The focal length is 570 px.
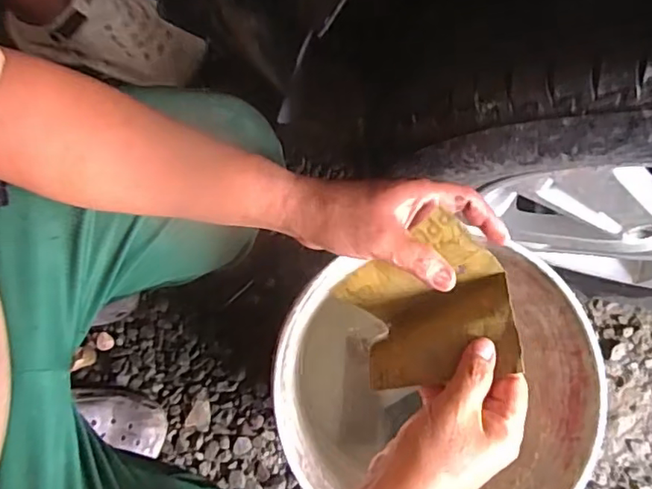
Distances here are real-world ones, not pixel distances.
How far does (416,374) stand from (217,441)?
456 millimetres

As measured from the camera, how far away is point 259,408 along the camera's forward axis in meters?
0.79

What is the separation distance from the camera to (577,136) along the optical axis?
0.33 meters

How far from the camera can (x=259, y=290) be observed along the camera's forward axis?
80.7 centimetres

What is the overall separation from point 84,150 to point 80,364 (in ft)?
1.62

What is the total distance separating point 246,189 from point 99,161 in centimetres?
10.4

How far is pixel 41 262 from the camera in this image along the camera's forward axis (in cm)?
45.5

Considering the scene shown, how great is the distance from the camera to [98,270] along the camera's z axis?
0.47m

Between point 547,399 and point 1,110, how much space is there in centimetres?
54.9

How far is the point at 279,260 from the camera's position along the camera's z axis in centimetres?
80.1

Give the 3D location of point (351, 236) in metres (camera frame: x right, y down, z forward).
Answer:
(0.018, -0.005, 0.395)

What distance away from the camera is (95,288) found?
0.47 metres

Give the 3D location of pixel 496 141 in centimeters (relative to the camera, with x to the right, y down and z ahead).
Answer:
(11.1, -6.7, 37.2)

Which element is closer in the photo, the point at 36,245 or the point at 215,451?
the point at 36,245

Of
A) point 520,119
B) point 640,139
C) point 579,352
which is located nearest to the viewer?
point 640,139

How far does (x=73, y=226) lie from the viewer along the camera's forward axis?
0.46 meters

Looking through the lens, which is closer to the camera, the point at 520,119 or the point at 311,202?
the point at 520,119

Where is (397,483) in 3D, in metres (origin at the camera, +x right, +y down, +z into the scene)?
(0.045, 0.150, 0.360)

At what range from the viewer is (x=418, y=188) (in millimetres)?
409

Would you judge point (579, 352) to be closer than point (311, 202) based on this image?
No

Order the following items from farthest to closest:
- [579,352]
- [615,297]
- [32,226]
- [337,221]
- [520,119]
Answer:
[615,297]
[579,352]
[32,226]
[337,221]
[520,119]

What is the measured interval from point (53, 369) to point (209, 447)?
1.264 feet

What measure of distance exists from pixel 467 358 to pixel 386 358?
6.8 cm
